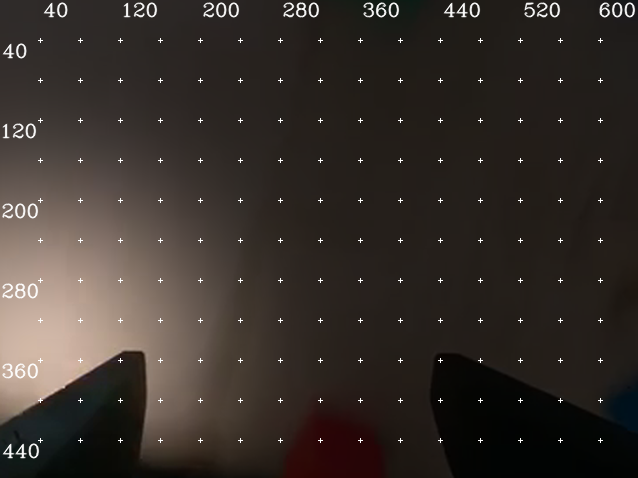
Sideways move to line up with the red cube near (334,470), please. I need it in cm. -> Something like 2.5cm to the right.
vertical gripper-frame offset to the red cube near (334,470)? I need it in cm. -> Estimate: 7.9cm down.
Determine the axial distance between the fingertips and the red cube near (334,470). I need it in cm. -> The red cube near (334,470): 7.7cm.
